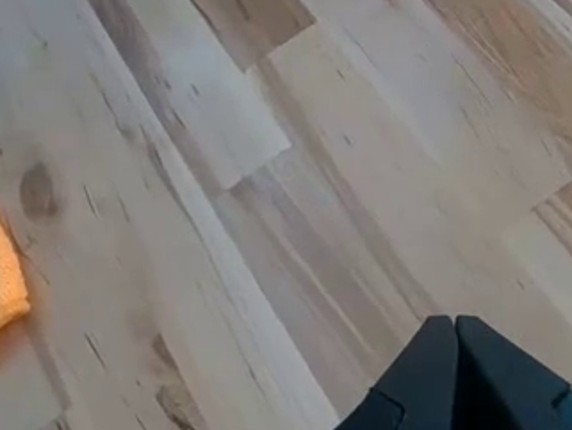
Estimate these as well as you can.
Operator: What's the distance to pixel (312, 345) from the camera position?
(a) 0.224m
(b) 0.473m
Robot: (a) 0.224m
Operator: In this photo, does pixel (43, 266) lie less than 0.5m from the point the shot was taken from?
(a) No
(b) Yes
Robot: (b) Yes
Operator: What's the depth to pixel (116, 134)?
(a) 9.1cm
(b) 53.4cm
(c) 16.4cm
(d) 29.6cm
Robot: (d) 29.6cm
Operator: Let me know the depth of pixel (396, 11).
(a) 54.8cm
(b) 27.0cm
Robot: (b) 27.0cm
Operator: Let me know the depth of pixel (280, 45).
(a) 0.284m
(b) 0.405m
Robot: (a) 0.284m
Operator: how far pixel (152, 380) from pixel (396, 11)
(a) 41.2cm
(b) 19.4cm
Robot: (b) 19.4cm
